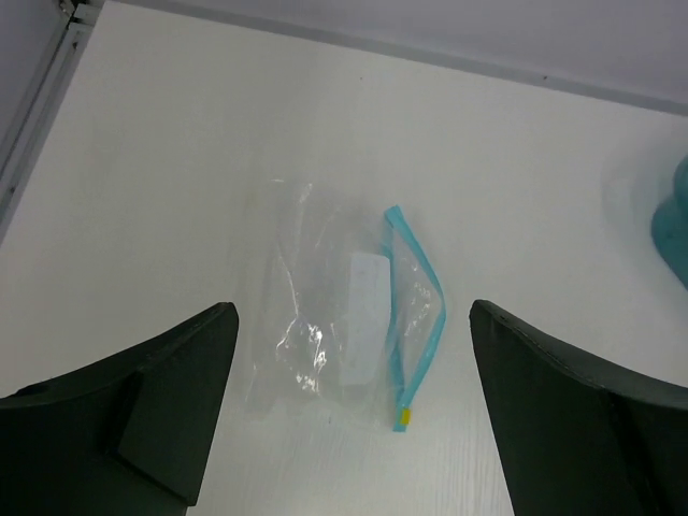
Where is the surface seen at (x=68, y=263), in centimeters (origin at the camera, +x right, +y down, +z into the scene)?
(-27.8, 0.5, 41.1)

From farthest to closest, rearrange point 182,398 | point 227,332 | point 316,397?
point 316,397 > point 227,332 > point 182,398

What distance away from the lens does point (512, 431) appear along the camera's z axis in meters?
0.111

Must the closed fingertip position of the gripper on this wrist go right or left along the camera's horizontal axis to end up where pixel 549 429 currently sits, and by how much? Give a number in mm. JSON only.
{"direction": "right", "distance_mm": 42}

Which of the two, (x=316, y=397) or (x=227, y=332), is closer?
(x=227, y=332)

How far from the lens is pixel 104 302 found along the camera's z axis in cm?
40.4

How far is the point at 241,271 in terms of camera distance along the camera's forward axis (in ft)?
1.391

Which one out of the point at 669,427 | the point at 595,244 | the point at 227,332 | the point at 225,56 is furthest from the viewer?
the point at 225,56

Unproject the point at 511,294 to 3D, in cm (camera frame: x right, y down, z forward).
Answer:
(17.0, 3.7, 44.1)

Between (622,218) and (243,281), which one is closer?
(243,281)

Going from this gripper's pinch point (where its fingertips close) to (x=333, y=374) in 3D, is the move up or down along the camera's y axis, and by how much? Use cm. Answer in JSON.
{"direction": "down", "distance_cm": 9.2}

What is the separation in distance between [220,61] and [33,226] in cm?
27.1

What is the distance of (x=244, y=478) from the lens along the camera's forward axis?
1.219ft

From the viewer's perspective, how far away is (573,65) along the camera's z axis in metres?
0.505

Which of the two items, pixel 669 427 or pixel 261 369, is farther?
pixel 261 369

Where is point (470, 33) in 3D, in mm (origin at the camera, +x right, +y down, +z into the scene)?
(142, -265, 491)

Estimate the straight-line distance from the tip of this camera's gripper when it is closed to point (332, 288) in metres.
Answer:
0.279

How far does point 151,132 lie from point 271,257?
0.649 feet

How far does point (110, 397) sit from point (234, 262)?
36.0cm

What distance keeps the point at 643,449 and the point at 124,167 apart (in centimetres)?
49.5

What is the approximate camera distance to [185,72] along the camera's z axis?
48.5 cm

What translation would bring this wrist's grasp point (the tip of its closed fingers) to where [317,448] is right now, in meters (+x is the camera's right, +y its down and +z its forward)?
(-0.030, 0.155, 0.234)

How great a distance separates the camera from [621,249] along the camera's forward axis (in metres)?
0.467

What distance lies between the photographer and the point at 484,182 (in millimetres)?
477

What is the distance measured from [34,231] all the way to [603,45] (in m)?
0.647

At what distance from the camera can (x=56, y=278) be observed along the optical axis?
406 mm

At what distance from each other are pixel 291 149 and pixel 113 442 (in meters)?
0.423
